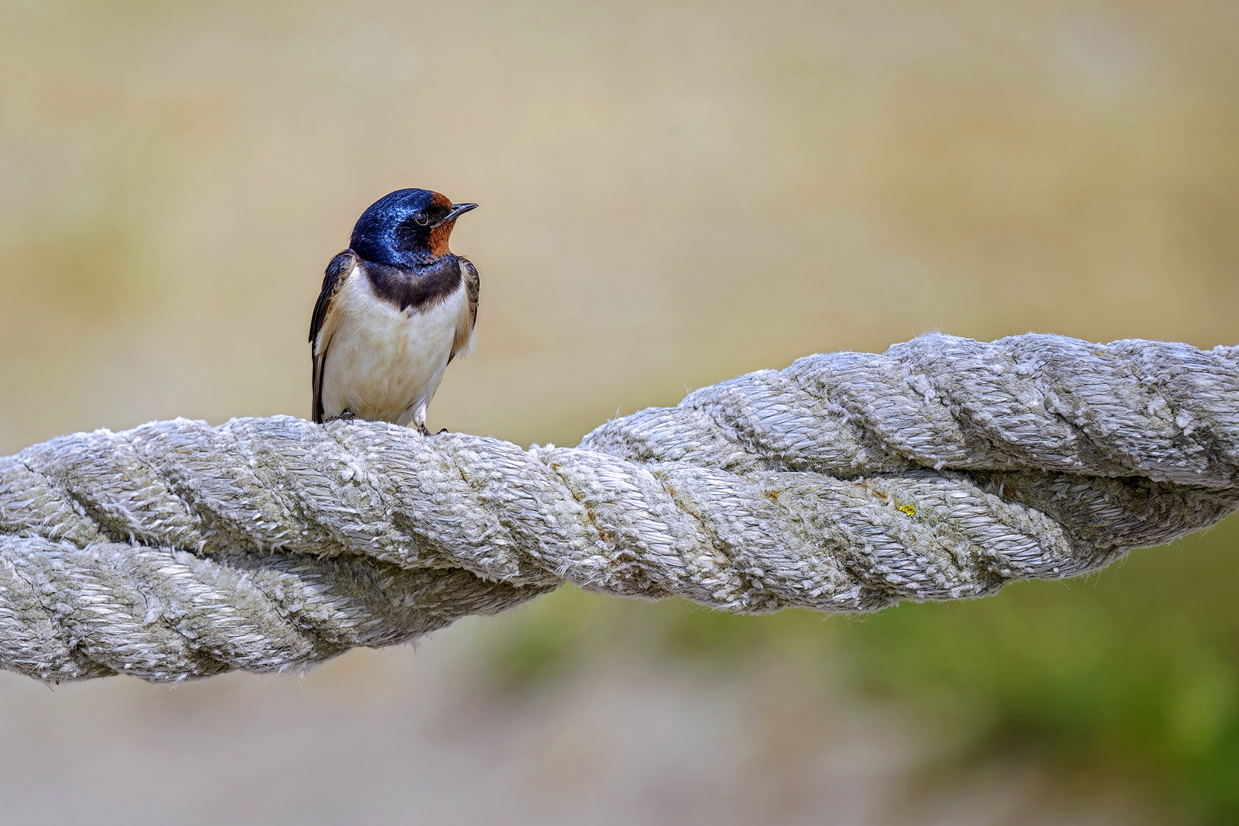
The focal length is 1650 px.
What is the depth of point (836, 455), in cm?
49.5
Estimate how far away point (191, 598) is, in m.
0.500
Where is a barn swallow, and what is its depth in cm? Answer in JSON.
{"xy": [391, 311], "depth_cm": 65.6}
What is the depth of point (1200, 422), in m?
0.461
